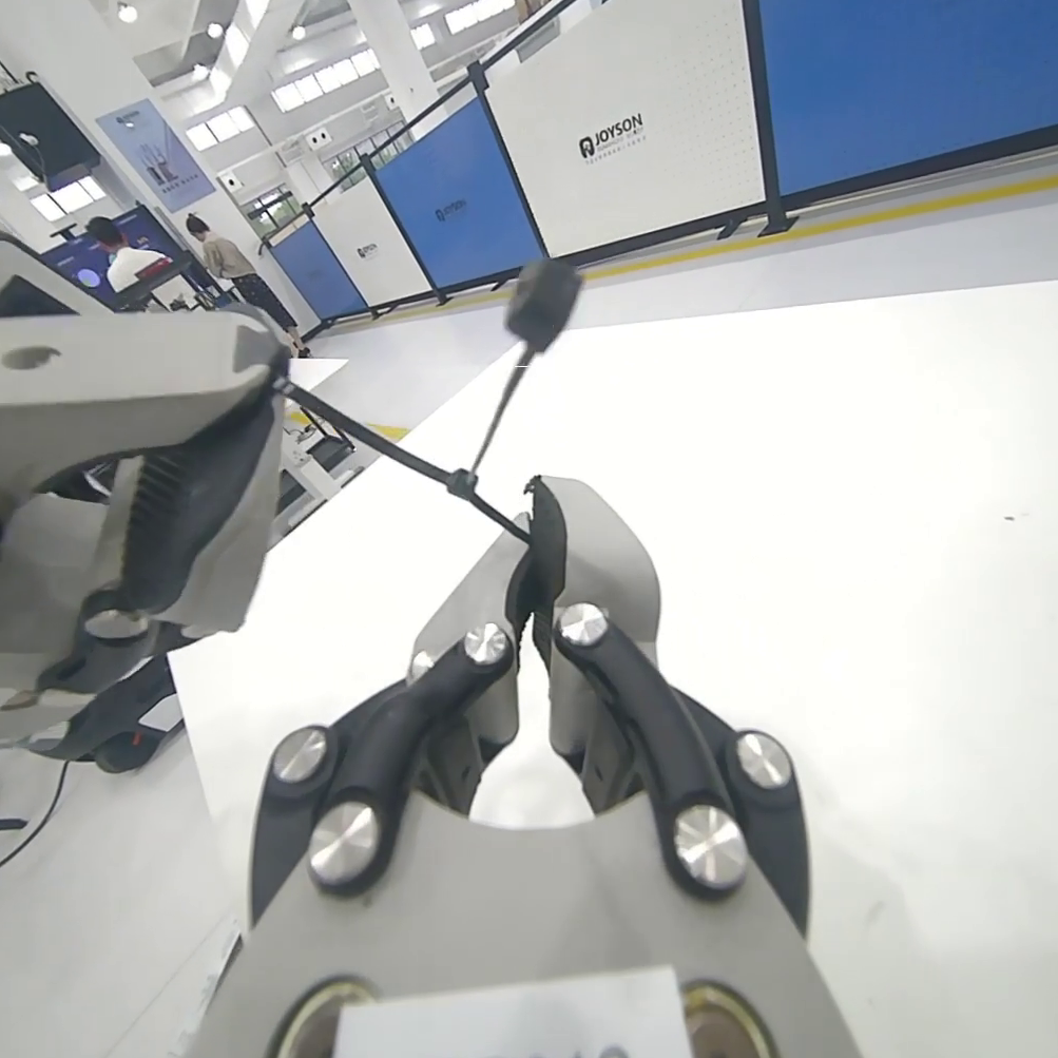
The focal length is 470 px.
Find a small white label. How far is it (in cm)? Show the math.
Position in the image: (608, 1037)
Opposite edges: (338, 1034), (686, 1034)
Size in the image = 686 - 338 = 348 px
Actual size ≈ 3.1 cm
Distance = focal length × actual size / size in the image = 470 × 3.1 / 348 = 4.2 cm
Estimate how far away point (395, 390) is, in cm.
260.7
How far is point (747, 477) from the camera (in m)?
0.309
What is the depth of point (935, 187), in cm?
158.2
